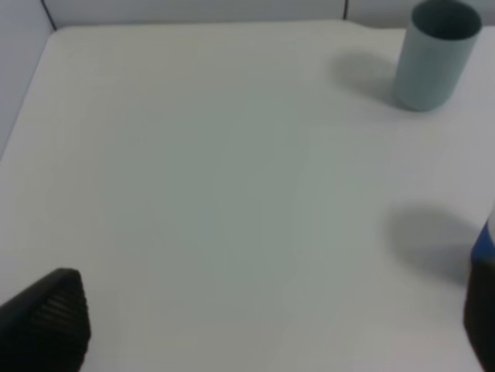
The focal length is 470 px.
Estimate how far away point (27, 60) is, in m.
0.578
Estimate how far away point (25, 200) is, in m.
0.471
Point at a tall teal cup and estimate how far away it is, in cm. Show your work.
Position in the image: (436, 53)
Edges: (403, 43), (464, 66)
Size in pixels = √((464 - 403)² + (66 - 43)²) = 65 px
Actual size ≈ 6.6 cm
Depth = focal length · actual size / size in pixels = 470 · 6.6 / 65 = 47.7 cm
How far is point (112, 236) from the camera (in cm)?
44.2
